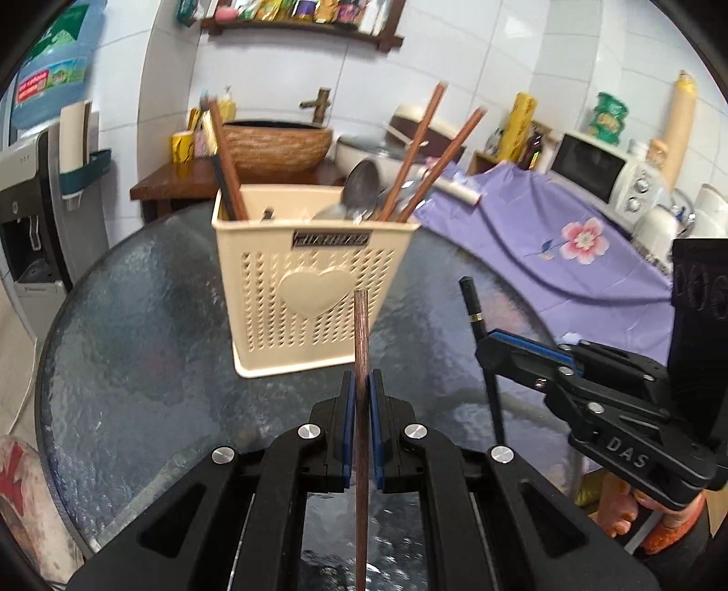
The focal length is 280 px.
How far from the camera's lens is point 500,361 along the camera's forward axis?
12.8cm

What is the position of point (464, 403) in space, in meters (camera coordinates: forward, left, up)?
(0.277, -0.110, -0.106)

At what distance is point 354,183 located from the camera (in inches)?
8.44

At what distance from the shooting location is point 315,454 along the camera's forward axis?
2.87 inches

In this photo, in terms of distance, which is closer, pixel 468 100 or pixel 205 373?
pixel 205 373

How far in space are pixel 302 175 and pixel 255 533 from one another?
0.846m

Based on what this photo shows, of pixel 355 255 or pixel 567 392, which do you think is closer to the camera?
pixel 567 392

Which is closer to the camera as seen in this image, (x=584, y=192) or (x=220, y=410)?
(x=220, y=410)

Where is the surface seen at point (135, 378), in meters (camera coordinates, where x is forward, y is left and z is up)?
(0.199, 0.223, -0.071)

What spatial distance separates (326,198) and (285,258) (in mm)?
82

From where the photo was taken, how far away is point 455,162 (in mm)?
944

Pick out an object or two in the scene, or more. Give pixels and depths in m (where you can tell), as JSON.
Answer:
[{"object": "brown wooden chopstick", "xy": [362, 409]}, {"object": "purple floral cloth", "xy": [569, 246], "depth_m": 0.658}, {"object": "woven basin", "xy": [278, 146], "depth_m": 0.608}, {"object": "cream utensil basket", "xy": [310, 282], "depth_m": 0.194}, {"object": "round glass worktop", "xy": [137, 341]}]

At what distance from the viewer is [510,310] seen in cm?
44.8

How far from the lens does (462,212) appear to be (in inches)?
29.61

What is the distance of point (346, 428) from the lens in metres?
0.083

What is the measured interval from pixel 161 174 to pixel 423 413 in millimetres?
927

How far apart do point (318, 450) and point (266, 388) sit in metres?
0.186

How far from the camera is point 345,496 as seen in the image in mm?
181
